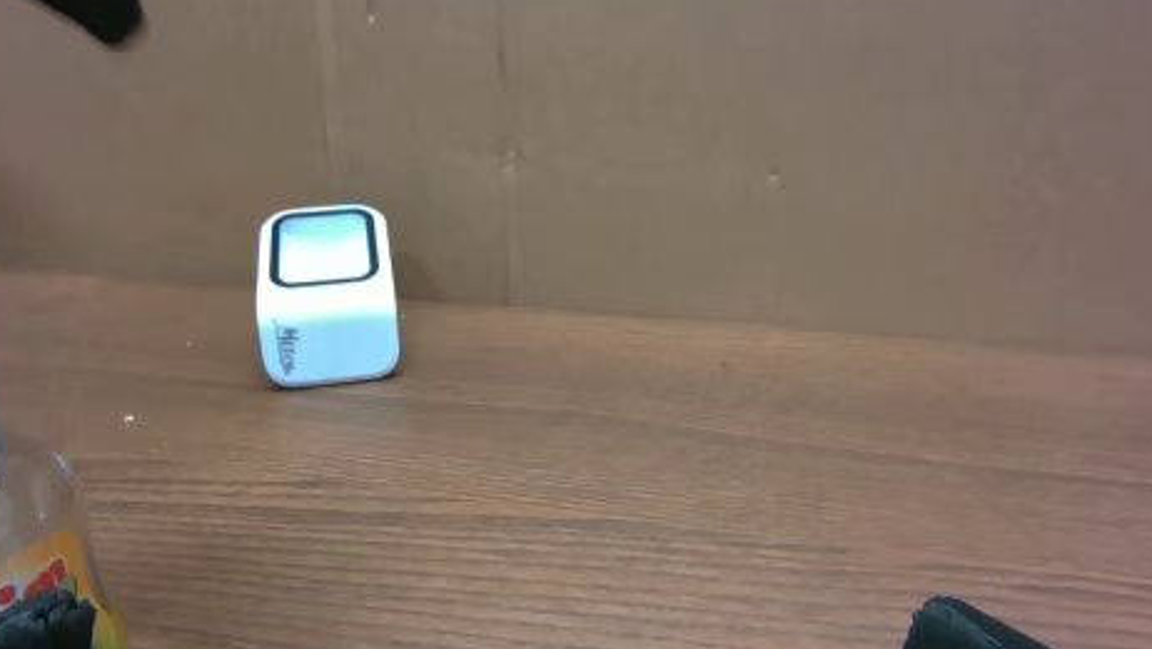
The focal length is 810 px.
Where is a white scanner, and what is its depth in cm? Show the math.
Position in the image: (322, 278)
Edges: (258, 301), (392, 290)
Span in the image = √((392 - 258)² + (301 - 290)²) = 134 px
Physical span ≈ 8.6 cm
Distance from the camera = focal length · physical span / span in the image = 810 · 8.6 / 134 = 52.0 cm
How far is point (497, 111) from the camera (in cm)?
59.7
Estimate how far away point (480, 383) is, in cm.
53.9
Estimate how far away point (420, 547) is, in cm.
39.0
